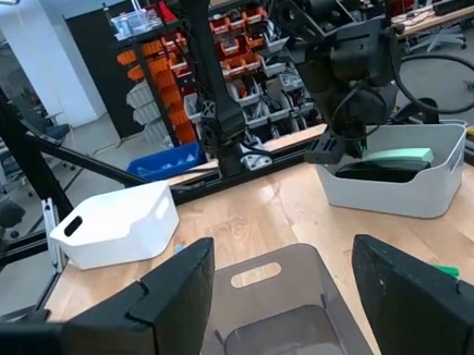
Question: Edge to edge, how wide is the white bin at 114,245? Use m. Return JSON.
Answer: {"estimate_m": 0.205}

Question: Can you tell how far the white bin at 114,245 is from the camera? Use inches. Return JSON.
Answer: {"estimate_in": 22.6}

